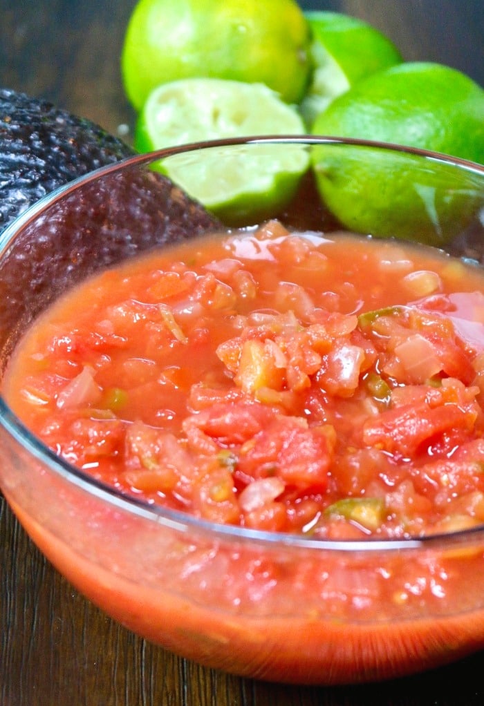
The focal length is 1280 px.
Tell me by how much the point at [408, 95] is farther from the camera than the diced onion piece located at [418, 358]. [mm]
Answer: about 91 millimetres
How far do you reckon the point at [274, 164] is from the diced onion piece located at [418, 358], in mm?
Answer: about 84 millimetres
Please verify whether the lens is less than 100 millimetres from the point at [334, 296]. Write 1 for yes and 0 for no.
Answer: 0
